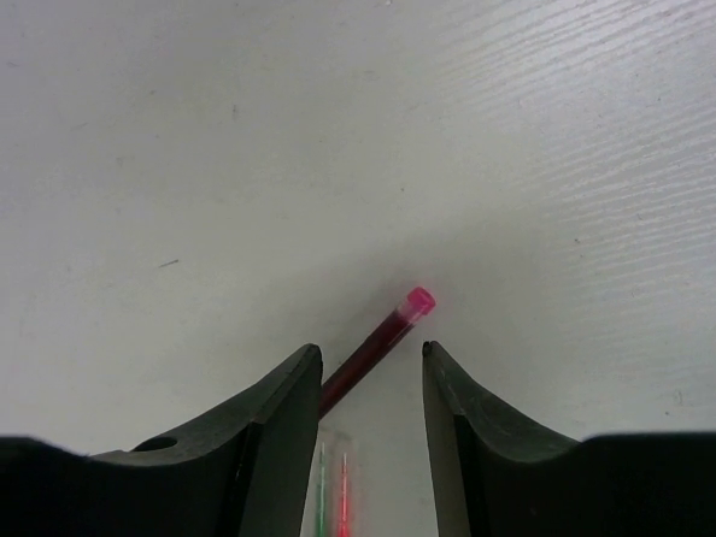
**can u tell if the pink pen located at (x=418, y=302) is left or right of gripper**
Right.

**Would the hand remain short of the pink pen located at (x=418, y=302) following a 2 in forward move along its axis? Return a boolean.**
False

